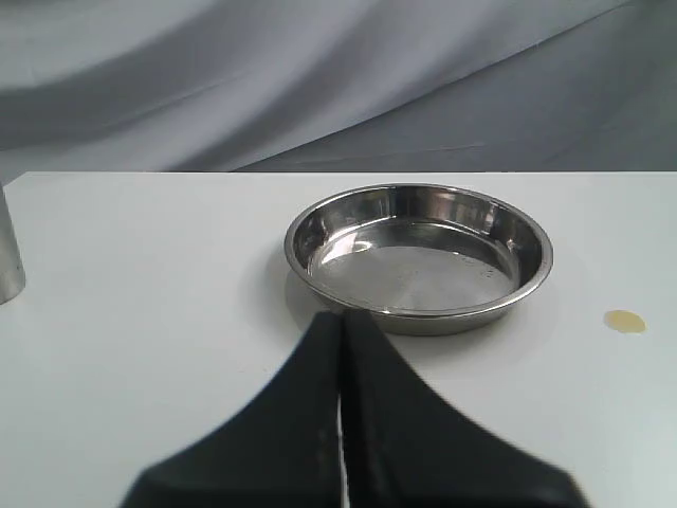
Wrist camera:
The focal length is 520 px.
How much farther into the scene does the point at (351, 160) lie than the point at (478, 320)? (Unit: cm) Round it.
Around 82 centimetres

